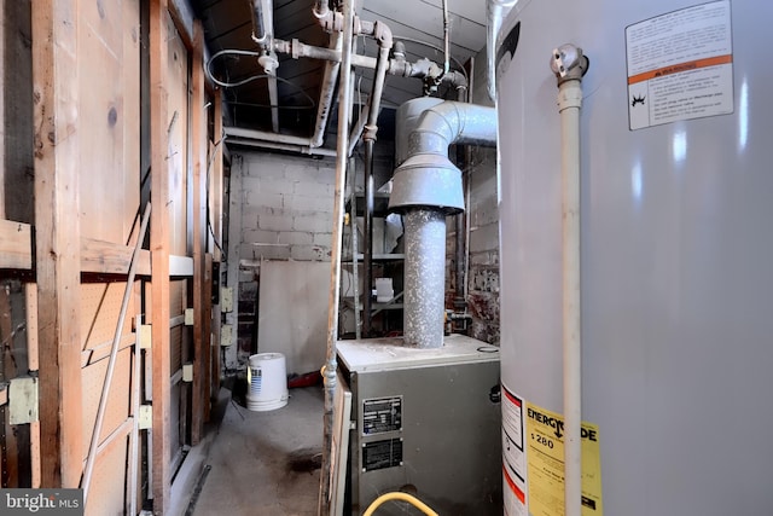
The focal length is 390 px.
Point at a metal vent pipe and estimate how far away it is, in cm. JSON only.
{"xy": [430, 208], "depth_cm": 147.8}
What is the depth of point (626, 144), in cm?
70.1
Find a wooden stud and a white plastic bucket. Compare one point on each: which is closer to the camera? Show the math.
Wooden stud: at (198, 231), depth ≈ 196.7 cm
White plastic bucket: at (266, 382), depth ≈ 242.8 cm
Comparison: 196.7 < 242.8
Answer: wooden stud
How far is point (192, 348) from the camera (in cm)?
203.1
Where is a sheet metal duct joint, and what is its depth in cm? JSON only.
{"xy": [434, 157], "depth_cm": 147.2}
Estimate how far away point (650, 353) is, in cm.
68.3
